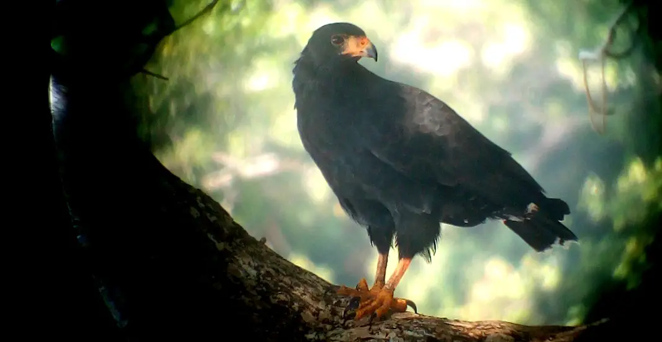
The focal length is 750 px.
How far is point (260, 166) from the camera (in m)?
0.973
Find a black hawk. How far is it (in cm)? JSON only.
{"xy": [407, 163], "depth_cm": 95.3}
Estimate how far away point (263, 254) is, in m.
0.999
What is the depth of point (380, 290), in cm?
98.6
